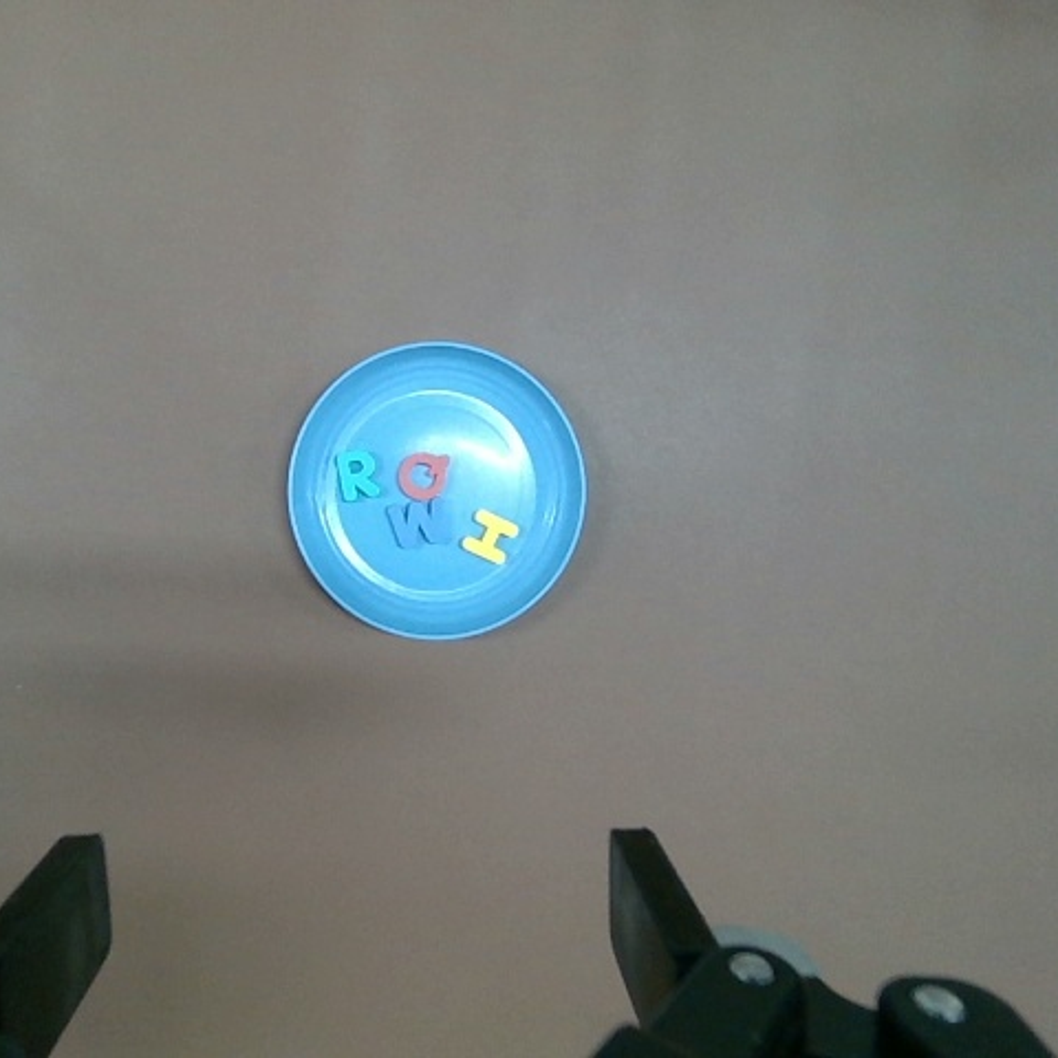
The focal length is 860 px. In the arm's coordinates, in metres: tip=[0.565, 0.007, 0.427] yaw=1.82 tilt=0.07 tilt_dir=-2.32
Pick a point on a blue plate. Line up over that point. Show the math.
Blue plate: at (439, 494)
Where the gripper would land: (419, 585)
Gap right in the picture ≈ 0.015 m
Gap up in the picture ≈ 0.062 m
Picture right, in the arm's axes = (cos(yaw), sin(yaw)) = (cos(1.82), sin(1.82)) = (-0.247, 0.969)
Picture up, in the arm's axes = (-sin(yaw), cos(yaw)) = (-0.969, -0.247)
Move = gap right · picture right + gap up · picture up = 0.015 · (-0.247, 0.969) + 0.062 · (-0.969, -0.247) = (-0.064, -0.001) m
New position = tip + move = (0.565, 0.007) + (-0.064, -0.001) = (0.501, 0.006) m
Length of the move = √((-0.064)² + (-0.001)²) = 0.064 m
Already lined up (within 0.02 m)? 0.064 ≥ 0.02, so no
